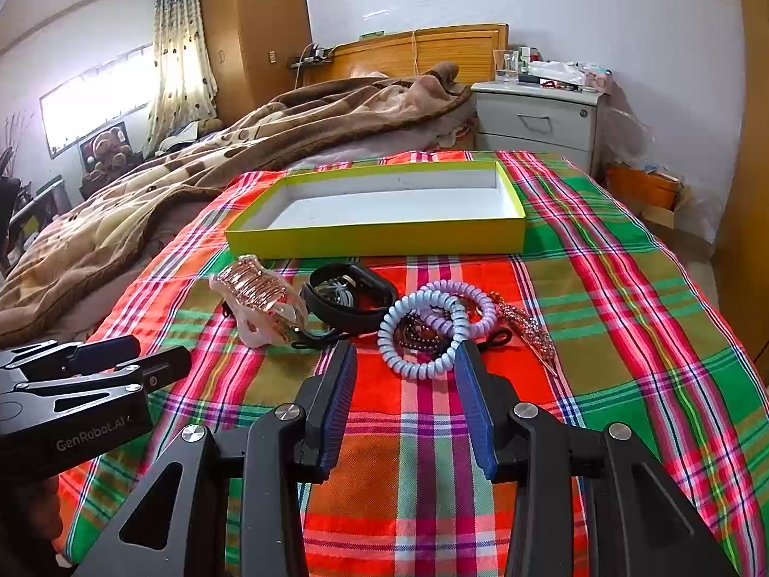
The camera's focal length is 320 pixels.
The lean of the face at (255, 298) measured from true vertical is 79 deg.
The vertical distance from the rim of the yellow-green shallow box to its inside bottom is 29 millimetres.
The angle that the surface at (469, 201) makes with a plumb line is 89 deg.
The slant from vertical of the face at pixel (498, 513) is 90 deg.
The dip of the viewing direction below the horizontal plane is 39 deg.
